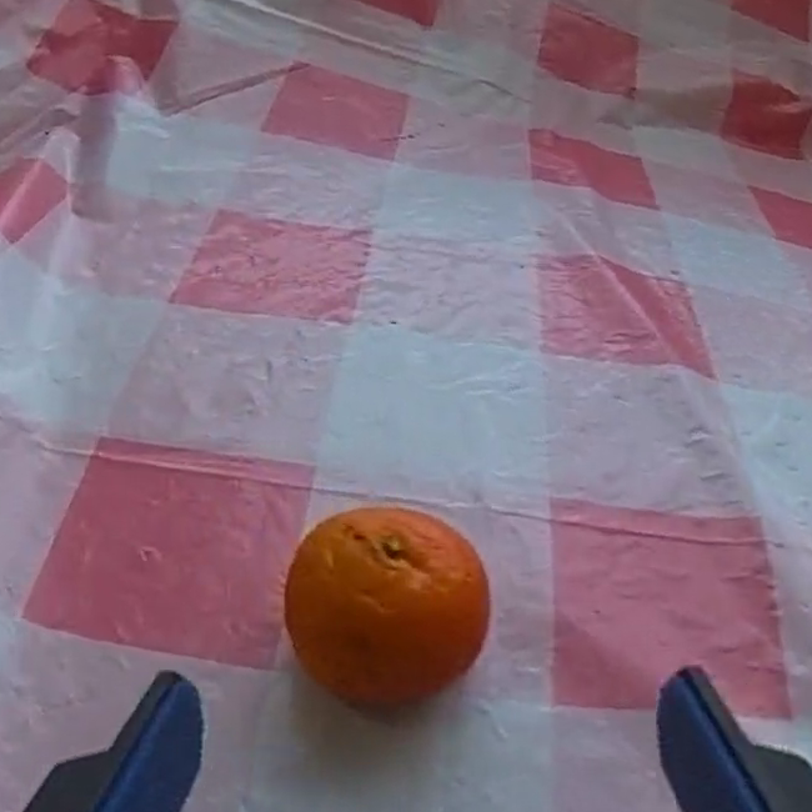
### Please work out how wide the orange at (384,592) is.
0.036 m.

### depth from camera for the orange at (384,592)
0.128 m.

